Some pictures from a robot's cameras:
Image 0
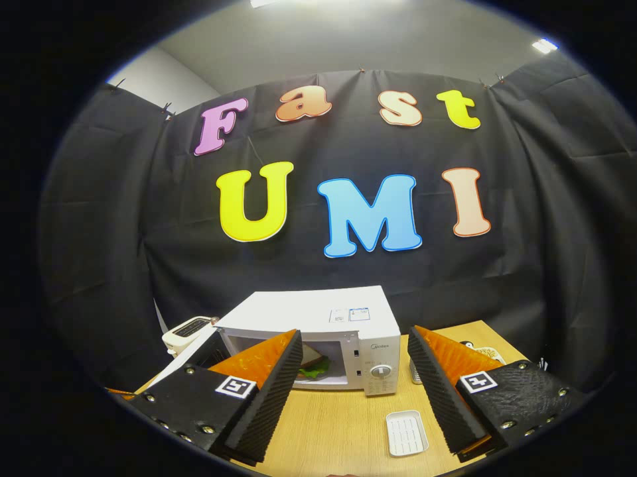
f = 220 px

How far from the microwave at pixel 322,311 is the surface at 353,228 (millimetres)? Approx. 351 mm
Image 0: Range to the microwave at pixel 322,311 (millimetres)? Approx. 476 mm
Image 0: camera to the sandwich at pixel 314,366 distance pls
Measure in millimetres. Approx. 449 mm
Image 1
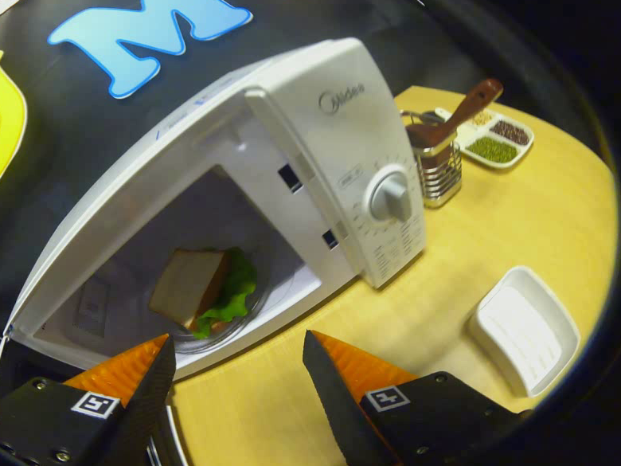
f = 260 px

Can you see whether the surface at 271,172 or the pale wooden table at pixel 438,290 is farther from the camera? The pale wooden table at pixel 438,290
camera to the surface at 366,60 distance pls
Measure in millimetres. Approx. 109 mm
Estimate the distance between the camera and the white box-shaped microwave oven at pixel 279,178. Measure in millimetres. Approx. 147 mm
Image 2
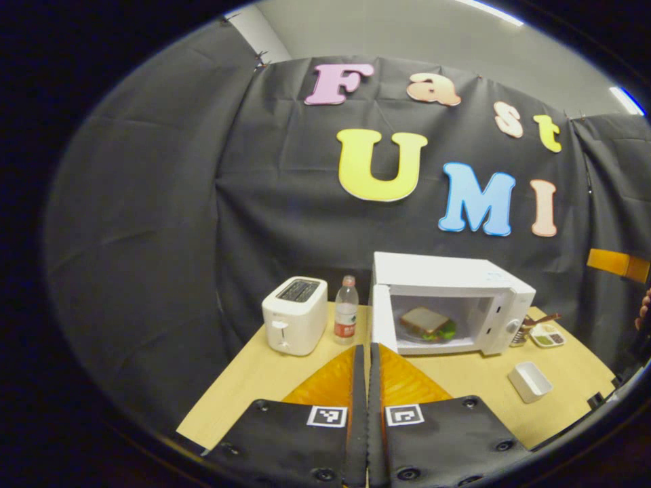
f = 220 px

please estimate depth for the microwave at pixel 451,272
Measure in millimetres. Approx. 535 mm
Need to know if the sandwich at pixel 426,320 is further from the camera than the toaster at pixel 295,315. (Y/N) Y
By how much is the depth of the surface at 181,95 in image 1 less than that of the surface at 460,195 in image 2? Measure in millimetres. 392 mm
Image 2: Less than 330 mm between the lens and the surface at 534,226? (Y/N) N
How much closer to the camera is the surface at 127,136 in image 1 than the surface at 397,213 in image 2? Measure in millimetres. 462 mm
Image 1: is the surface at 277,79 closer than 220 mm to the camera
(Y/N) Y
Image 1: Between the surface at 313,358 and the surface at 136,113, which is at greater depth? The surface at 136,113
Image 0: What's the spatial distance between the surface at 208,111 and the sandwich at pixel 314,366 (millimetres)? Approx. 1236 mm
